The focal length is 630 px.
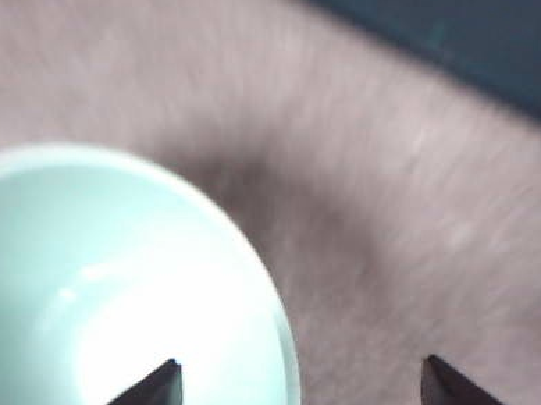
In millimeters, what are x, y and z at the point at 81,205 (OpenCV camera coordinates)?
(-53, 1, 178)

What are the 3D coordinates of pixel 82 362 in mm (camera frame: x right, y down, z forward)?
(-60, 52, 204)

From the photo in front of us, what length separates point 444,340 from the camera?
18.0 centimetres

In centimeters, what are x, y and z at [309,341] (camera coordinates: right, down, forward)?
(1.2, 4.3, 19.0)

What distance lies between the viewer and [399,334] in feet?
0.60

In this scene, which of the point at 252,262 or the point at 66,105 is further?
the point at 66,105

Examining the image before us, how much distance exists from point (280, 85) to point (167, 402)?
0.400 feet

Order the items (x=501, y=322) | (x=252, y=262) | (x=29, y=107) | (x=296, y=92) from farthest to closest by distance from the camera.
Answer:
(x=29, y=107) > (x=296, y=92) > (x=501, y=322) > (x=252, y=262)

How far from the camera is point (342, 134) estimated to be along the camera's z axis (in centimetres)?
19.8

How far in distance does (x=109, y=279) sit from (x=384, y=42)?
11.4 cm

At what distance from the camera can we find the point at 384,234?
0.19 metres

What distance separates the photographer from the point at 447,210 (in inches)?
7.34

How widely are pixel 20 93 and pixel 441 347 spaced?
16.6 cm

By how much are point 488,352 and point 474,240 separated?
3.3 cm

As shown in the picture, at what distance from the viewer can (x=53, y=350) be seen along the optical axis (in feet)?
0.67

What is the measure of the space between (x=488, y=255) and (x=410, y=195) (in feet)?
0.10

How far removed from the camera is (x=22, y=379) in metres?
0.20

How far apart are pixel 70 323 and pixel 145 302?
24mm

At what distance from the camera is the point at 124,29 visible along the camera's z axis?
0.727 ft

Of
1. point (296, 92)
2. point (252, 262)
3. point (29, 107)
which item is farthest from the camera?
point (29, 107)

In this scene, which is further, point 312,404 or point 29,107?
point 29,107

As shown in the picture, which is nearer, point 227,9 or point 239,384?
point 239,384

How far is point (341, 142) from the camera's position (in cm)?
19.7
